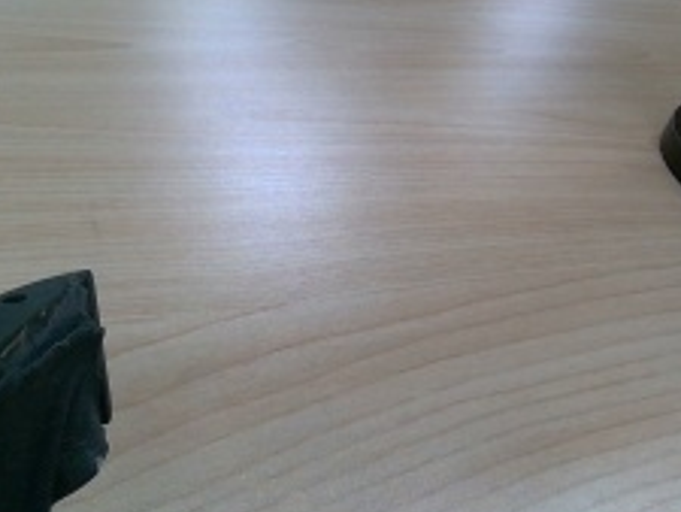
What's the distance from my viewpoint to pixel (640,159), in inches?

10.5

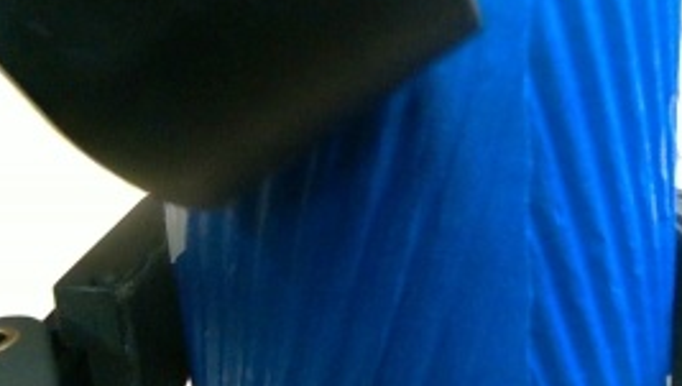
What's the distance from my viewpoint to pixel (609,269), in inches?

2.0

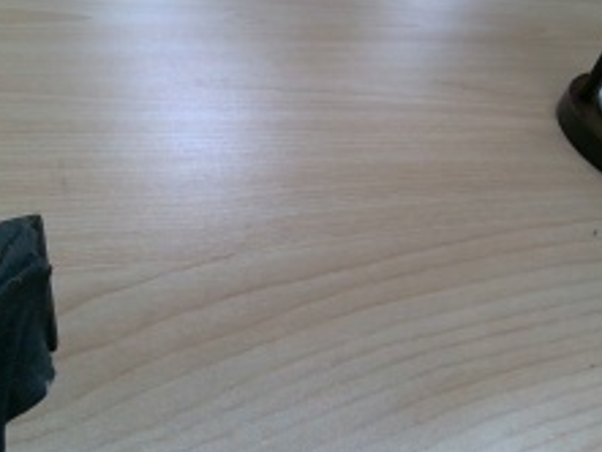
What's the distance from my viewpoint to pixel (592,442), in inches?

6.1

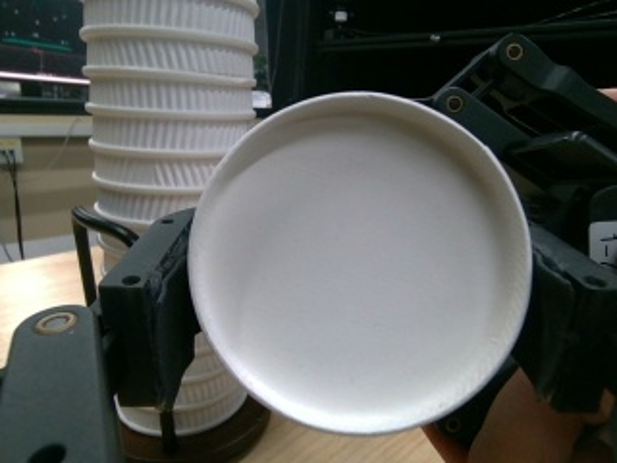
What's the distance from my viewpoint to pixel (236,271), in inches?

3.3

